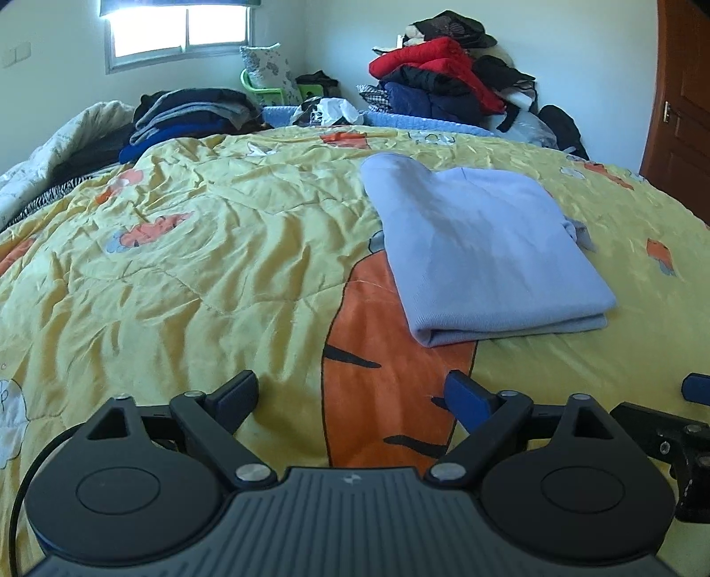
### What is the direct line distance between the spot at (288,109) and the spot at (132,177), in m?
0.694 meters

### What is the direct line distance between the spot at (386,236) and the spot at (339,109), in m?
0.663 meters

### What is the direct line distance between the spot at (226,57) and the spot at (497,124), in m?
1.780 meters

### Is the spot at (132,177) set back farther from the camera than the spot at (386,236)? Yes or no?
yes

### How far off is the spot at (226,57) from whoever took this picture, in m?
1.713 meters

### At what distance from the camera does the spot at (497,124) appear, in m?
1.414 meters

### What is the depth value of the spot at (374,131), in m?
0.606 meters

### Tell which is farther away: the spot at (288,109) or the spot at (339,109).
the spot at (288,109)

